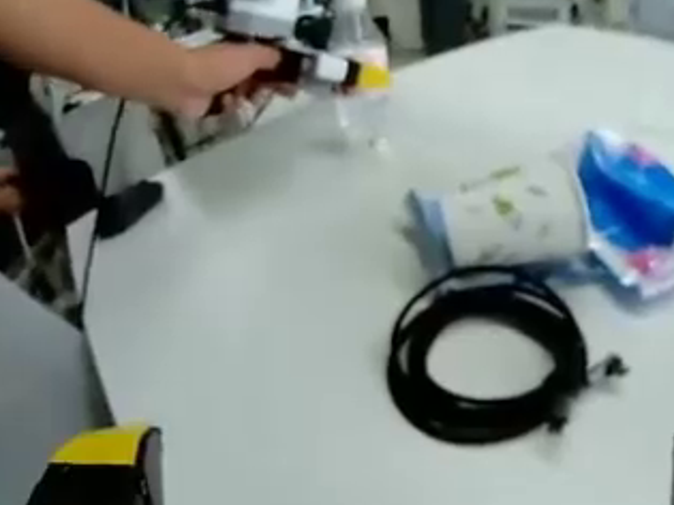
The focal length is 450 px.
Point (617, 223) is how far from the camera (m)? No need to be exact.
0.27 m.
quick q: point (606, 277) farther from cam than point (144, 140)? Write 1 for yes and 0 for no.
0
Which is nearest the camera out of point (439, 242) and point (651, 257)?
Point (651, 257).
